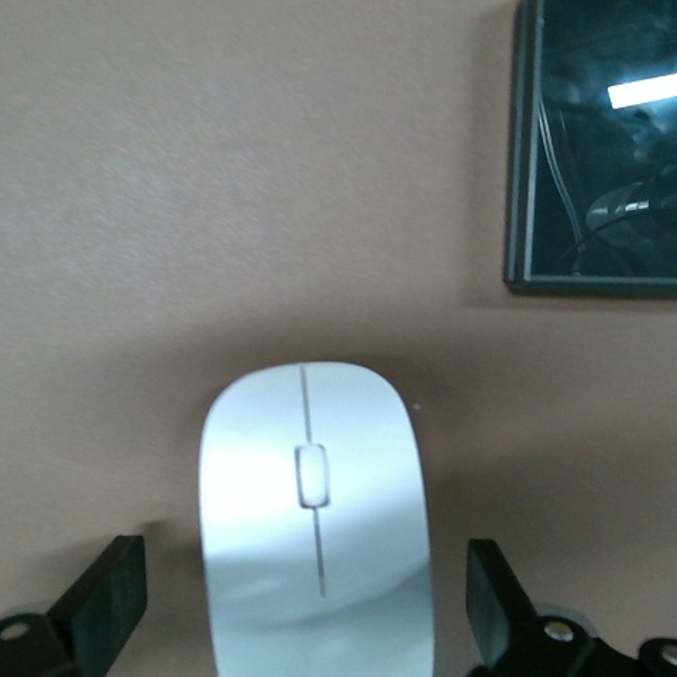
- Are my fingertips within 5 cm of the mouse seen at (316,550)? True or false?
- True
